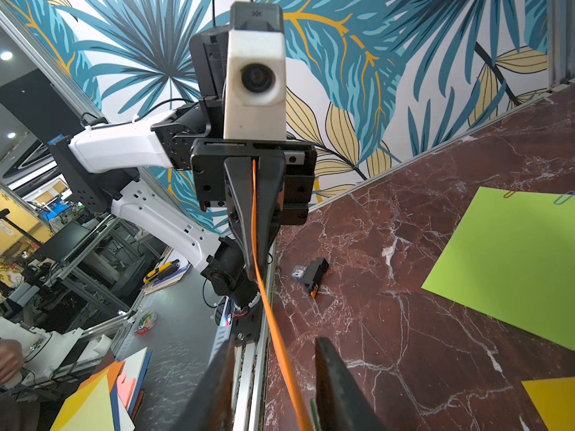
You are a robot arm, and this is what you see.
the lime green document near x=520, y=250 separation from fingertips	40 centimeters
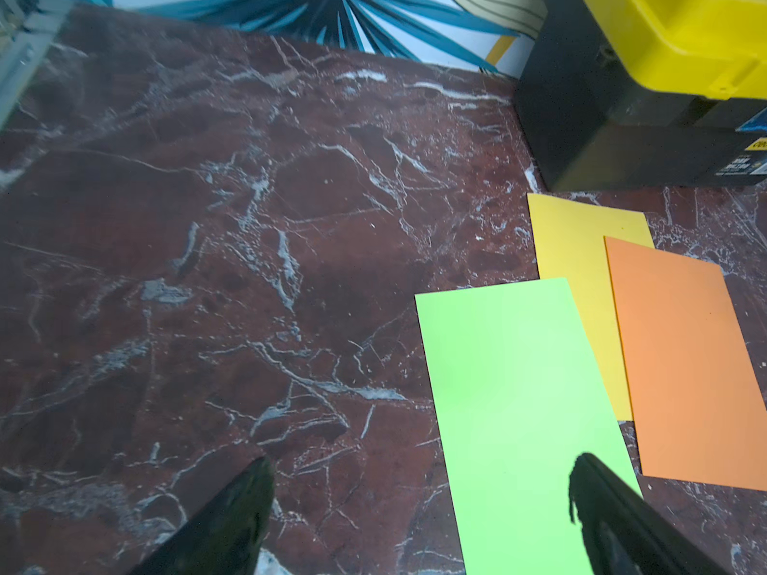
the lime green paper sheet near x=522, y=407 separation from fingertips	18 centimeters
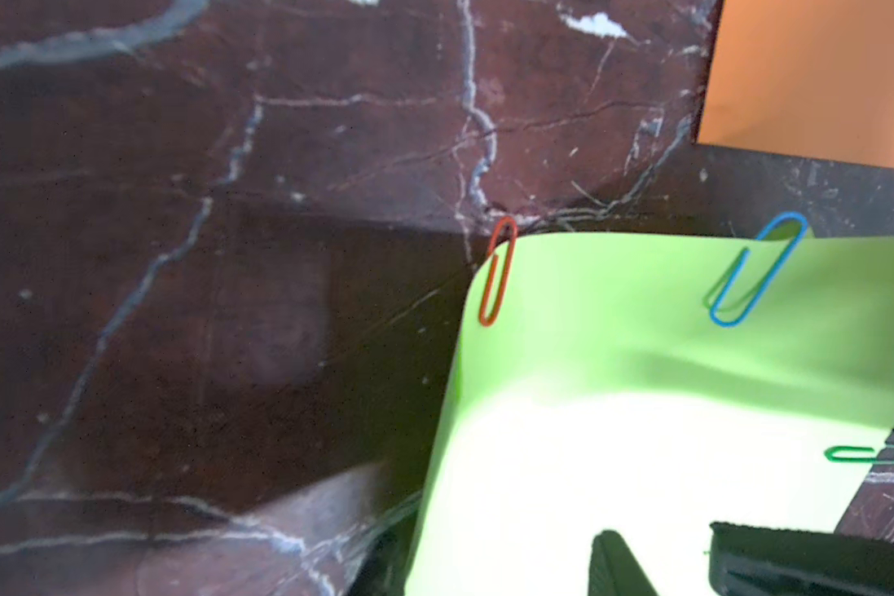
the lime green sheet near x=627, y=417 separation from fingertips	6 centimeters
